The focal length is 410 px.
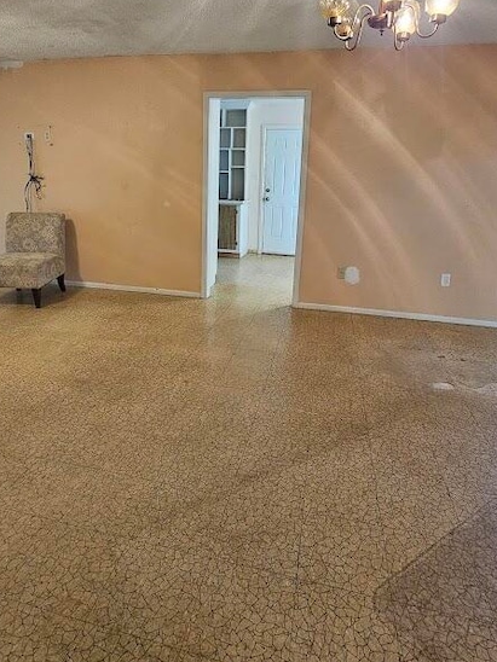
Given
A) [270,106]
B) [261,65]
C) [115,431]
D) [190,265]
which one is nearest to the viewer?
[115,431]

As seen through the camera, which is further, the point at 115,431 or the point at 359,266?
the point at 359,266

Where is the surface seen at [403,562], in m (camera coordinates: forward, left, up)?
(1.63, -0.54, -0.79)

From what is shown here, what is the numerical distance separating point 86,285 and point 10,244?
2.95ft

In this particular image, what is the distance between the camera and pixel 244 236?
6.34 meters

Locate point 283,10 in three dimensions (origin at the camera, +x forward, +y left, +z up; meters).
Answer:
(2.48, -0.24, 2.17)

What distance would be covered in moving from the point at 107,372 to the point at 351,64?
130 inches

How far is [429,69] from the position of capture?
3295mm

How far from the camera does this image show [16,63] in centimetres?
387

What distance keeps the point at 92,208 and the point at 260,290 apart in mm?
2093

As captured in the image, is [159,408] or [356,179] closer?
[159,408]

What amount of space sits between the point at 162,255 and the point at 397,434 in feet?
9.71

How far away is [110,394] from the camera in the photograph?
2.57 metres

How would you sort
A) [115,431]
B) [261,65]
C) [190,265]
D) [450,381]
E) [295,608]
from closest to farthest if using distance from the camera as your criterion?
[295,608], [115,431], [450,381], [261,65], [190,265]

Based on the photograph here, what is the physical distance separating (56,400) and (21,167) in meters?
3.19

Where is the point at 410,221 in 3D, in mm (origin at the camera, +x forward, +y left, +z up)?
(3742, -1484, 1041)

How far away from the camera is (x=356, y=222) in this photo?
12.6ft

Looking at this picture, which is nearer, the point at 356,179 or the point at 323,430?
the point at 323,430

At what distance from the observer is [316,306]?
416cm

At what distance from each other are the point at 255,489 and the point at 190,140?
3.28 metres

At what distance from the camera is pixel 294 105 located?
18.8ft

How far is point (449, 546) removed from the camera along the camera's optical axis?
5.61ft

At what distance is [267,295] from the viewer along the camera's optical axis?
14.9 feet
